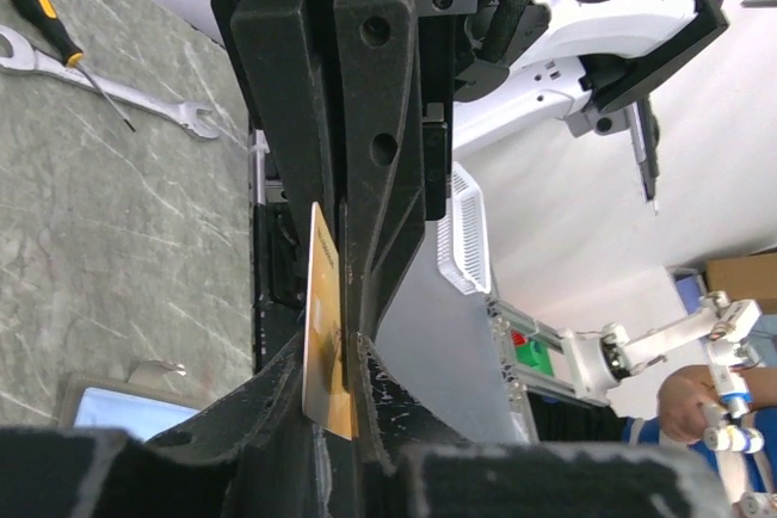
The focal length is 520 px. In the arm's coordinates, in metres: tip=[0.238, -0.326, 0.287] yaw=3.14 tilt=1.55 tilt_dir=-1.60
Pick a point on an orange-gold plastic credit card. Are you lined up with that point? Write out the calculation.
Orange-gold plastic credit card: pixel (324, 394)
Where the gripper would land if lowered straight down: (27, 507)
Offset right in the picture ≈ -0.002 m
Offset up in the picture ≈ -0.016 m (measured parallel to the ground, though from here the point appears above the landing spot)
Picture right, in the arm's axes = (cos(yaw), sin(yaw)) = (cos(3.14), sin(3.14)) = (-1.000, 0.002)
Picture up, in the arm's axes = (-sin(yaw), cos(yaw)) = (-0.002, -1.000)
Move = offset right · picture right + offset up · picture up = -0.002 · (-1.000, 0.002) + (-0.016) · (-0.002, -1.000) = (0.002, 0.016) m
Target = tip + move = (0.238, -0.326) + (0.002, 0.016) = (0.240, -0.310) m
Length of the move = √(0.002² + 0.016²) = 0.016 m
Lined up (within 0.02 m)? 0.016 < 0.02, so yes
